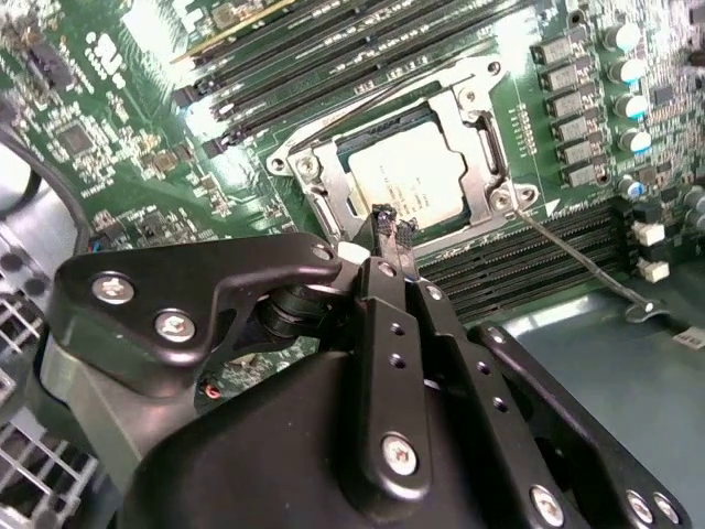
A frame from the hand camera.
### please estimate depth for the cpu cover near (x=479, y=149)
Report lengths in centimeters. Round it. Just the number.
17

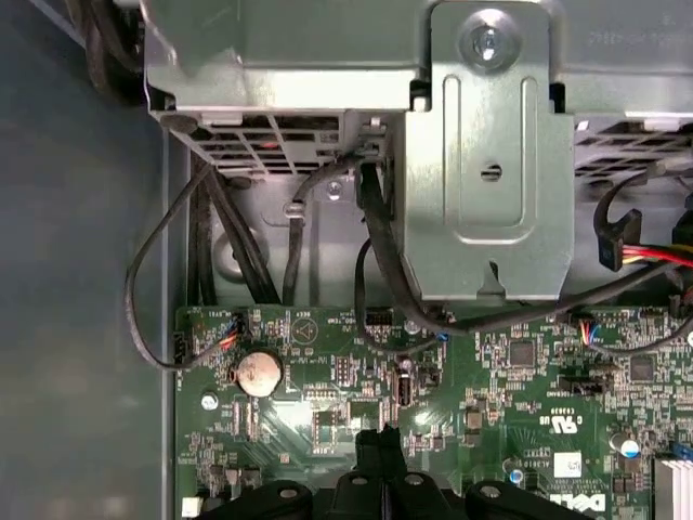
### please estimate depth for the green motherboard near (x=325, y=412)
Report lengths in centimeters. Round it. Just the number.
20

